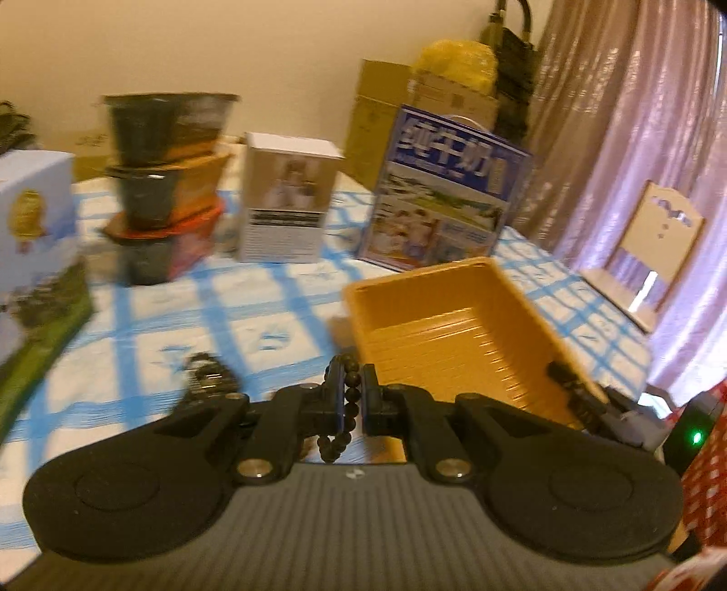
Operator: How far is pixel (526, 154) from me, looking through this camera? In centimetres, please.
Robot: 46.1 cm
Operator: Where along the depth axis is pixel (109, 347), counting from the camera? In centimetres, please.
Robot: 30.5 cm
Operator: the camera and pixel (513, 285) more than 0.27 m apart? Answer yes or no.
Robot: yes
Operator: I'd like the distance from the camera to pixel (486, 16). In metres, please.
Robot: 1.268 m
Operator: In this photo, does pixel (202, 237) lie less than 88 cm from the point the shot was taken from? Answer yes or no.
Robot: yes
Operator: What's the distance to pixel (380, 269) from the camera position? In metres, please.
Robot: 0.601 m
